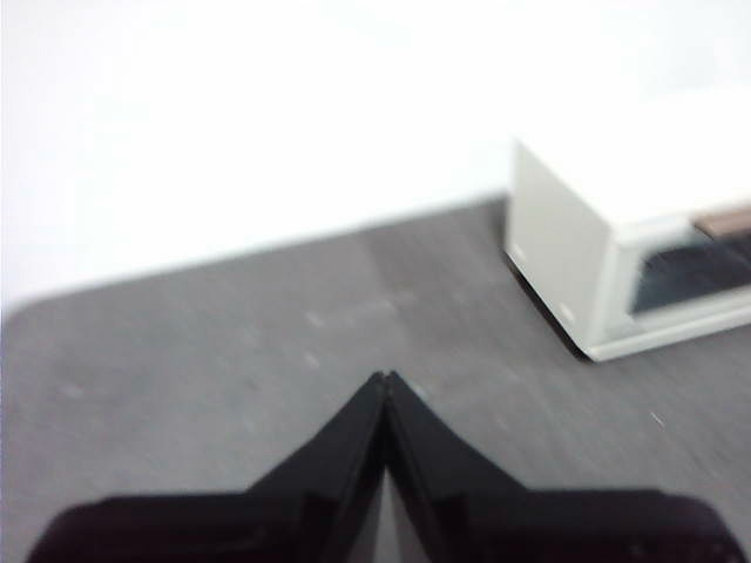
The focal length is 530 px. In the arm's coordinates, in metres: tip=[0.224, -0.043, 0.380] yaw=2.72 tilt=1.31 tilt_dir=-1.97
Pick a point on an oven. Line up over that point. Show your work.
Oven: at (610, 246)
Where the gripper would land: below the picture
Gap right in the picture ≈ 0.193 m
Gap up in the picture ≈ 0.334 m
Picture right, in the arm's axes = (cos(yaw), sin(yaw)) = (cos(2.72), sin(2.72)) = (-0.912, 0.409)
Picture up, in the arm's axes = (-sin(yaw), cos(yaw)) = (-0.409, -0.912)
Move = gap right × picture right + gap up × picture up = 0.193 × (-0.912, 0.409) + 0.334 × (-0.409, -0.912) = (-0.313, -0.226) m
Target = tip + move = (0.224, -0.043) + (-0.313, -0.226) = (-0.089, -0.269) m
Length of the move = √((-0.313)² + (-0.226)²) = 0.386 m
Lined up already (within 0.02 m)? 0.386 ≥ 0.02, so no
